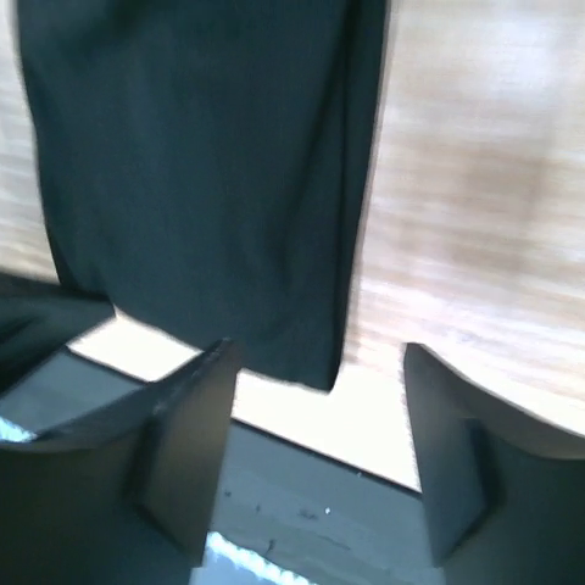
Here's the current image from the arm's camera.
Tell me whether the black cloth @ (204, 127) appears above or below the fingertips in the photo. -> above
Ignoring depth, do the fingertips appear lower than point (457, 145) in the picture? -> yes
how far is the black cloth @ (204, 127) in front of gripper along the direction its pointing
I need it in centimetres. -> 9.9 centimetres
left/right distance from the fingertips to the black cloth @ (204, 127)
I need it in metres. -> left by 0.049 metres
